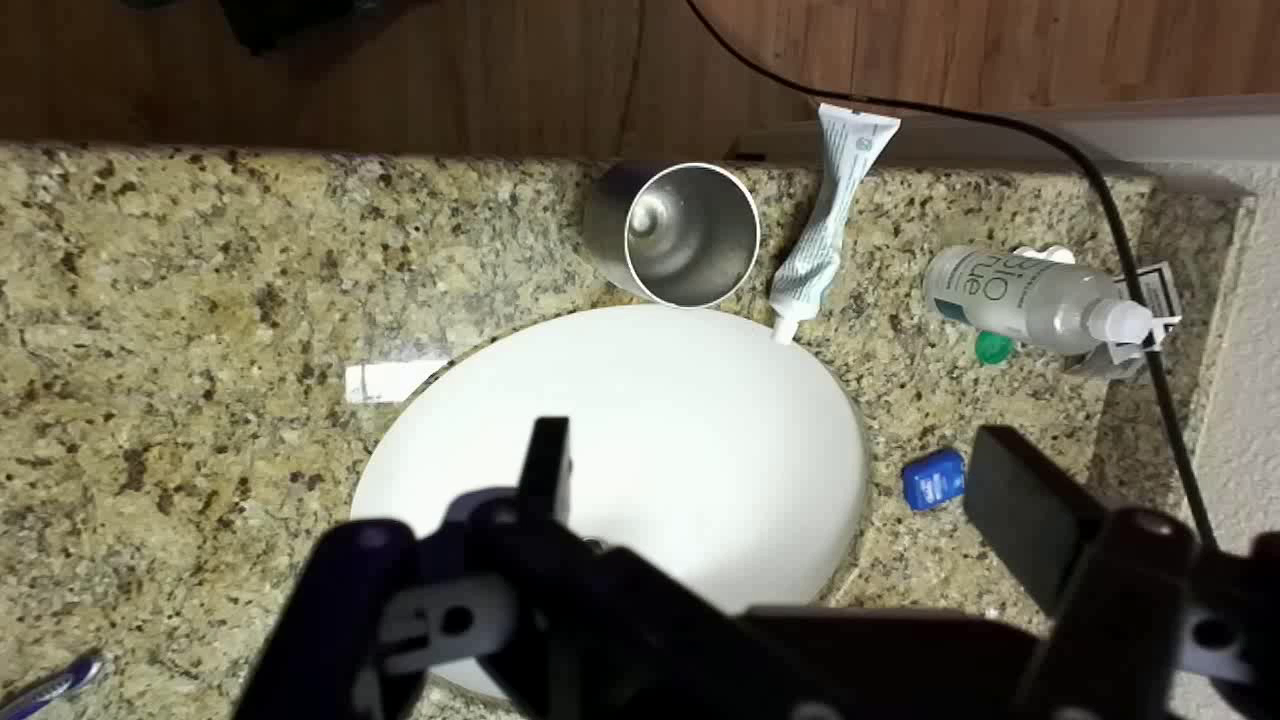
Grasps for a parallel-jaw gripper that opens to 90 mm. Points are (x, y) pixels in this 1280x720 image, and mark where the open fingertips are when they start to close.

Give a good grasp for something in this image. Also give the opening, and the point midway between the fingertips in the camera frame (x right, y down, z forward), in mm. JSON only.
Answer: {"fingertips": [[797, 181], [857, 205]], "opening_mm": 55, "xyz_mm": [138, -124, 537]}

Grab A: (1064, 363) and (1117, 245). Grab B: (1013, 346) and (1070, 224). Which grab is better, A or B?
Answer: A

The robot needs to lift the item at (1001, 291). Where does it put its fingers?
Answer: [[1084, 244], [1088, 366]]

